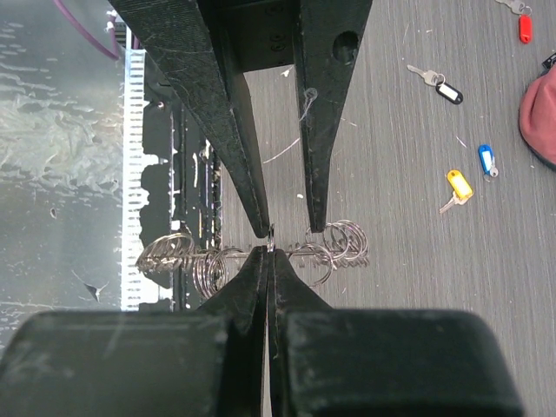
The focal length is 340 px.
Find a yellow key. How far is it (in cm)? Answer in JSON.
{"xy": [458, 182], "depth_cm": 51.5}
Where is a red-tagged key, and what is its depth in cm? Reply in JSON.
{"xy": [526, 23], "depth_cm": 55.2}
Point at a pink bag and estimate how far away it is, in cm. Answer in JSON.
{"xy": [537, 109], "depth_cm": 51.3}
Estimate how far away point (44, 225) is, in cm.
46.6
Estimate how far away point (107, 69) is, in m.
0.493
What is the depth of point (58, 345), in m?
0.033
